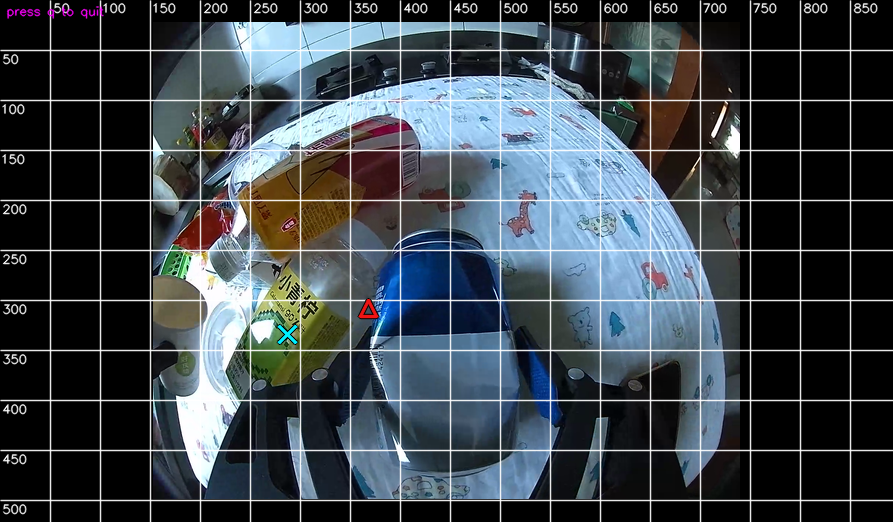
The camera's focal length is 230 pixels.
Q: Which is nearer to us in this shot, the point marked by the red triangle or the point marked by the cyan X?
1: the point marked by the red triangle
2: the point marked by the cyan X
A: 2
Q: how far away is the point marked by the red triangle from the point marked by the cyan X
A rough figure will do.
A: 6 cm
